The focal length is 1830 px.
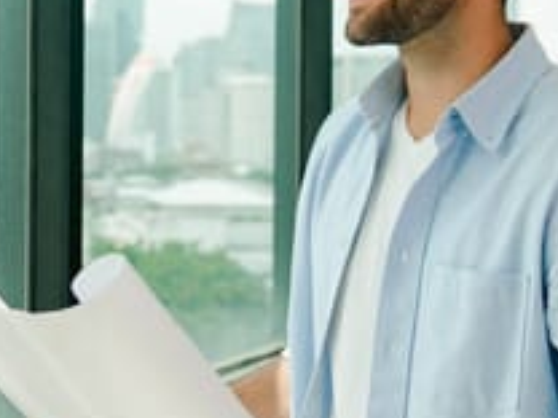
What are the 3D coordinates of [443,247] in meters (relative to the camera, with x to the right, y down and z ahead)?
(0.13, 0.03, 1.40)

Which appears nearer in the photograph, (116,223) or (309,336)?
(309,336)

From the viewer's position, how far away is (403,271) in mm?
1432

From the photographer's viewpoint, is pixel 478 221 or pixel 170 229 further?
pixel 170 229

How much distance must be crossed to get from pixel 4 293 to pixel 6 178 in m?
0.12

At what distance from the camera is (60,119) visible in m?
1.93

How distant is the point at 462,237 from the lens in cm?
139

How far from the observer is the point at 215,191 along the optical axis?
2607 mm

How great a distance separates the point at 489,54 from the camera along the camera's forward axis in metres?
1.49

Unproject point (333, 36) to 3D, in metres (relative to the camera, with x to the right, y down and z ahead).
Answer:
(0.09, -0.29, 3.08)

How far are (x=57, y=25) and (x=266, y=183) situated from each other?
1017mm

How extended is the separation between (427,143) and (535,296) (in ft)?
0.75

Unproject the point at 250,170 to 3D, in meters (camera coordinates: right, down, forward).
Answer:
(-0.04, -0.06, 2.79)

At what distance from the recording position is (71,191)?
1.96m

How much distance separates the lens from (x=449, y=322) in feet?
4.54

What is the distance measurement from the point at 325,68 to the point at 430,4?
1.56 metres

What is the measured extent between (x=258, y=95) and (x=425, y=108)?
132 cm

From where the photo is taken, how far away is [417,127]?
1.53 meters

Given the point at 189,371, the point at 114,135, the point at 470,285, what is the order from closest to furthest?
1. the point at 189,371
2. the point at 470,285
3. the point at 114,135

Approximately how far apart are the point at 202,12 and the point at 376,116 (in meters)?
1.01

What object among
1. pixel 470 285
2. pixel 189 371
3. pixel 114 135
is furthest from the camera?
pixel 114 135

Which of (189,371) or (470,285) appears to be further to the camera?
(470,285)

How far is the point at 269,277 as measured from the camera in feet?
9.63
